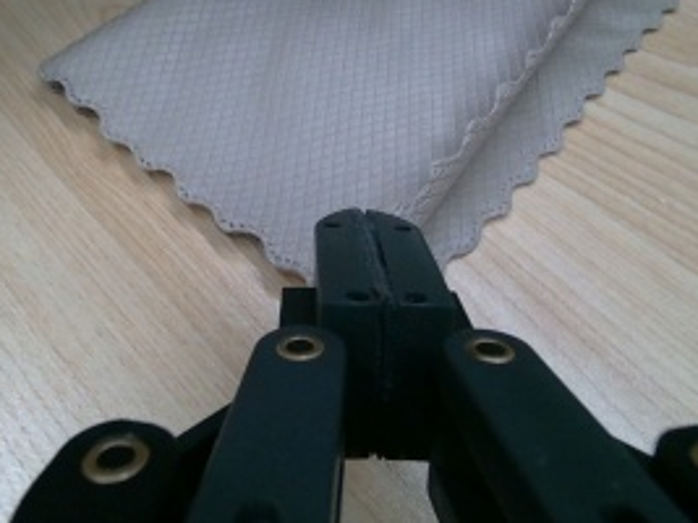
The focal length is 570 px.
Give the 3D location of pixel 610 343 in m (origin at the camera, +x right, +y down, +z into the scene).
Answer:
(0.055, 0.017, 0.124)

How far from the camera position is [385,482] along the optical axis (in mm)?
106

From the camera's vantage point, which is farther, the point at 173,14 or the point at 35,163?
the point at 173,14

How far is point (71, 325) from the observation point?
0.117 meters

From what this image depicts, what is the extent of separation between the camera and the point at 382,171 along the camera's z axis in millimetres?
136

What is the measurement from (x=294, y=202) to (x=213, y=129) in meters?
0.039

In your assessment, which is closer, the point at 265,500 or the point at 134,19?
the point at 265,500

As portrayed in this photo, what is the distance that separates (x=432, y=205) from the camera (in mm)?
129

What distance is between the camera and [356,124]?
151mm

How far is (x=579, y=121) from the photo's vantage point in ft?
0.518

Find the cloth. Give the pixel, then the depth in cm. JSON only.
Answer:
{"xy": [377, 71], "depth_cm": 16.3}

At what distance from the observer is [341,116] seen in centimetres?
15.3

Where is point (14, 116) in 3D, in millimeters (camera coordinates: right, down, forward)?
(-91, -39, 147)

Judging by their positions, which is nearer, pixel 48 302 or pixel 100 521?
pixel 100 521

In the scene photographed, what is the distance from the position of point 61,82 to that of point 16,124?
0.056ft

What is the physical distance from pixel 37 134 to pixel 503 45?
0.444 feet

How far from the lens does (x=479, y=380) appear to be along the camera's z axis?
67 mm

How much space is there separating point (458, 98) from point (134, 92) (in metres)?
0.090
